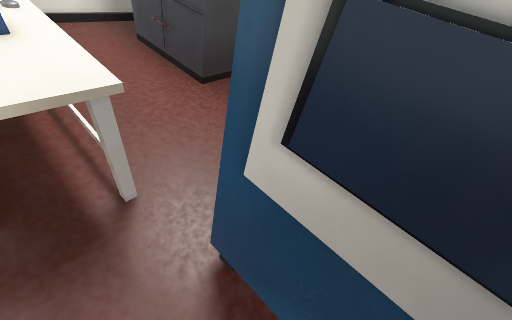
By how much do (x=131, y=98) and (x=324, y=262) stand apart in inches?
84.67

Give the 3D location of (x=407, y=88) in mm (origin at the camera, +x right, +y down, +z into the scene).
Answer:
(176, -83, 256)

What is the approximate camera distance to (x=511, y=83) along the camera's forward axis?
203 millimetres

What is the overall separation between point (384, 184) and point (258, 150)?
0.271 meters

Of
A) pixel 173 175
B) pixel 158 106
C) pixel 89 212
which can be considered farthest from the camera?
pixel 158 106

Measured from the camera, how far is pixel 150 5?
2499 millimetres

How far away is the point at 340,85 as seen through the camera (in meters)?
0.305

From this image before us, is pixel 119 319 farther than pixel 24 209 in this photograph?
No

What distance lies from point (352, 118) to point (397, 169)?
0.304 feet

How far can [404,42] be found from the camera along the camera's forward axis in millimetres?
241

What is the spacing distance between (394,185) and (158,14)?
302.0 cm

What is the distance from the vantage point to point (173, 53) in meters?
2.601

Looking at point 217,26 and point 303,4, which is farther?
point 217,26

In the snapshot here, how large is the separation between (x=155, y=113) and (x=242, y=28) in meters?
1.760

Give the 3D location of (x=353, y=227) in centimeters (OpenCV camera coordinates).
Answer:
(18.9, 13.1, 42.7)

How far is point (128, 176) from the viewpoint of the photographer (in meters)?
1.208

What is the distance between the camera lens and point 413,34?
0.764 ft

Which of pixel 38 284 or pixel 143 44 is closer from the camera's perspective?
pixel 38 284

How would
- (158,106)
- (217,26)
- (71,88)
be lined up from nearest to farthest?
(71,88)
(158,106)
(217,26)

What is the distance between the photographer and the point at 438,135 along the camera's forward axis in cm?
25.6

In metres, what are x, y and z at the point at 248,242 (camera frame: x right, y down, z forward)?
(-0.028, 0.304, 0.812)

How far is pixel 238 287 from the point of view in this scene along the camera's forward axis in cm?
110.7

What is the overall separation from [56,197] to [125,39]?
2.550m
